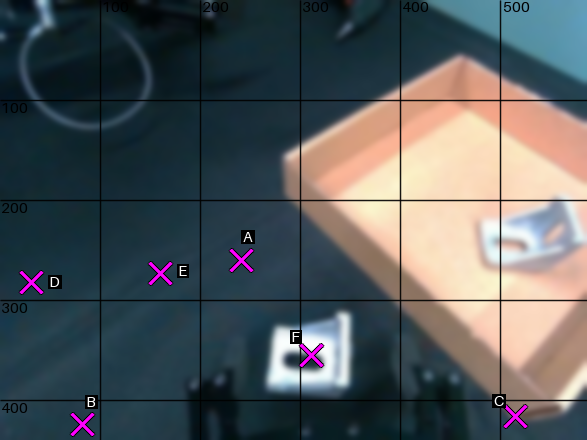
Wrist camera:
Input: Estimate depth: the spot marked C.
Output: 19.0 centimeters
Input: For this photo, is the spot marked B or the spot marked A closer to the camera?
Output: the spot marked B
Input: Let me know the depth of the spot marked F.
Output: 20.7 centimeters
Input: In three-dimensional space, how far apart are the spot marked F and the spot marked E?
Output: 11.0 centimeters
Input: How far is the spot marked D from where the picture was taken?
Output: 22.9 centimeters
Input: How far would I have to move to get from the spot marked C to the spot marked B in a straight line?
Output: 22.8 centimeters
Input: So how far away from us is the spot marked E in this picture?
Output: 23.5 centimeters
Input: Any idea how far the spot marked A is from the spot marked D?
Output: 13.5 centimeters
